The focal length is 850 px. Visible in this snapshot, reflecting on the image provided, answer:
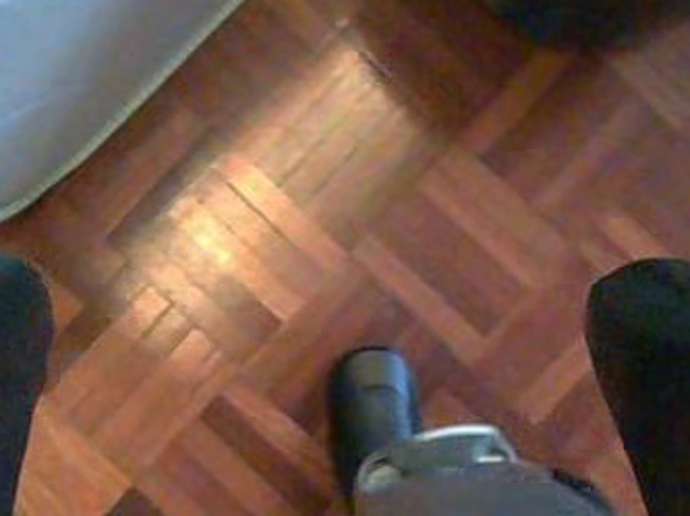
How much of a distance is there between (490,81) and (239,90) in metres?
0.193

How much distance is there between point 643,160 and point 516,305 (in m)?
0.148

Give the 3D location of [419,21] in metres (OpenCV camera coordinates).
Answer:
(0.056, -0.181, 0.655)

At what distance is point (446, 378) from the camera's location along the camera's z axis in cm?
64.6

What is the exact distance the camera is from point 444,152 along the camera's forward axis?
65.5cm

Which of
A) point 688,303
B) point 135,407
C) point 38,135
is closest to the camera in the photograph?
point 688,303

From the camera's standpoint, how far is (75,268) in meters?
0.623

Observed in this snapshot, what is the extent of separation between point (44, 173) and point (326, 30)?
23.9 cm

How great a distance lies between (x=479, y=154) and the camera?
65.7 centimetres

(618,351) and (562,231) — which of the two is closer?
(618,351)

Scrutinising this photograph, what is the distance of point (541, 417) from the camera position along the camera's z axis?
2.136 feet

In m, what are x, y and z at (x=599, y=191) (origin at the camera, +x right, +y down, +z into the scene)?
(0.192, -0.050, 0.664)

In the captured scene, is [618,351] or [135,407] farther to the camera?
[135,407]

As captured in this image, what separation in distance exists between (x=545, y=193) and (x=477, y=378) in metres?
0.150

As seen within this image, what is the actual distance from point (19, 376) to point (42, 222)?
572 millimetres

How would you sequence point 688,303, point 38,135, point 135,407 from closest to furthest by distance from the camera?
point 688,303, point 38,135, point 135,407

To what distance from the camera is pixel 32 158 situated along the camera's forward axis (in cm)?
55.4

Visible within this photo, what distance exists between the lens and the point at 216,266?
2.077 ft

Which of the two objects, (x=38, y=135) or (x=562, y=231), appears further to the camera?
(x=562, y=231)

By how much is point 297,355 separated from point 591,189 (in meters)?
0.258

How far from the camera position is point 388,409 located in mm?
590

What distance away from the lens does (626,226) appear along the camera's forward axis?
664 millimetres

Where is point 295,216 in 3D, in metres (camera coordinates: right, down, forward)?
(-0.039, -0.031, 0.641)
